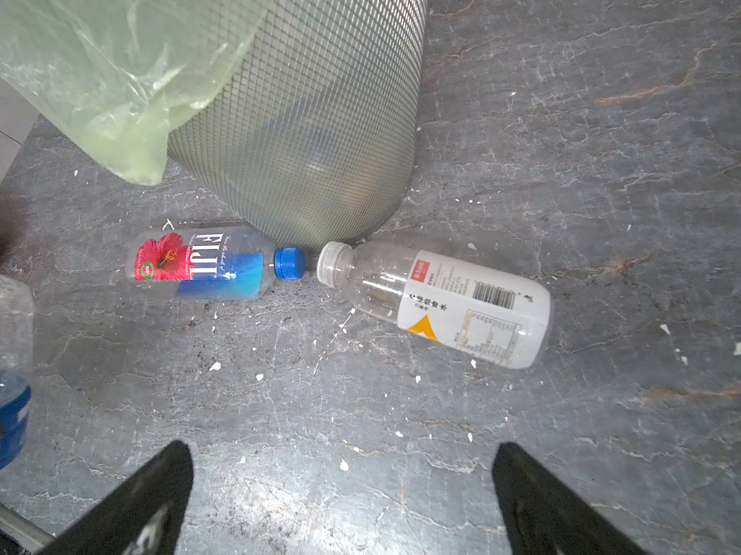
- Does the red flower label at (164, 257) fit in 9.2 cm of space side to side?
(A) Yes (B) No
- (A) Yes
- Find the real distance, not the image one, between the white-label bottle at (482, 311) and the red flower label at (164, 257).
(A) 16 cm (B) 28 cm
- (B) 28 cm
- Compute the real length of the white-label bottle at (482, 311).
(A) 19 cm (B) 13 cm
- (A) 19 cm
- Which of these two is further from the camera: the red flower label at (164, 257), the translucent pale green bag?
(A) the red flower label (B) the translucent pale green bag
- (A) the red flower label
